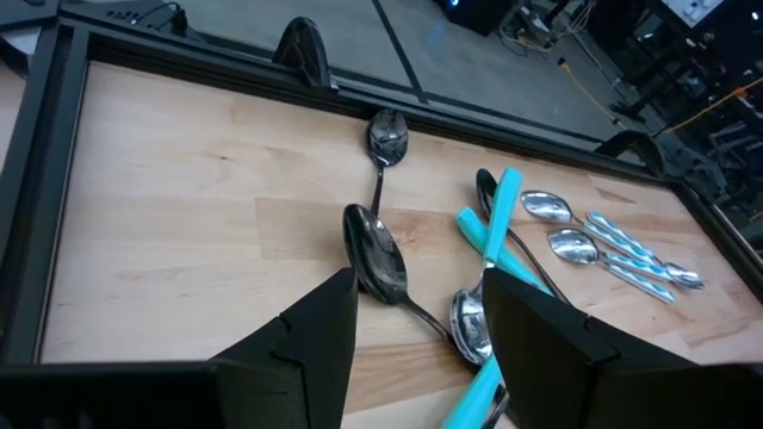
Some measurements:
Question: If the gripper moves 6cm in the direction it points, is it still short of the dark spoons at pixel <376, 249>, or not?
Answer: Yes

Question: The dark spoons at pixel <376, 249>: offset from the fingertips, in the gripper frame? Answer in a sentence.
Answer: The TCP reaches the dark spoons at pixel <376, 249> after a tool-frame translation of 1.6cm left, 4.1cm down and 11.4cm forward.

